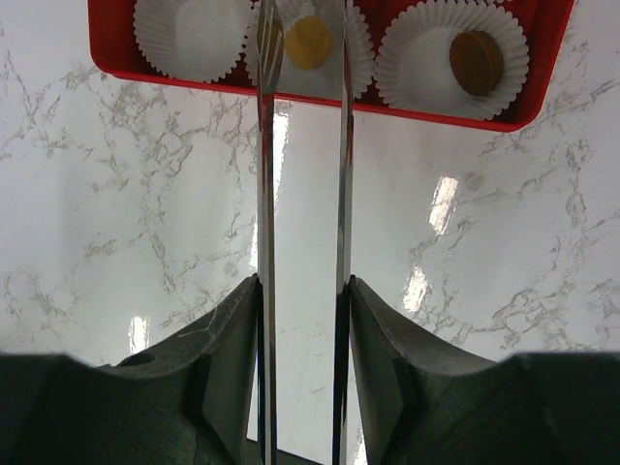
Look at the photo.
In this image, the paper cup at x=414, y=75 sits on the gripper's right.
Lining my fingers up with the red box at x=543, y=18 takes a sideways move of 4.9 inches right.
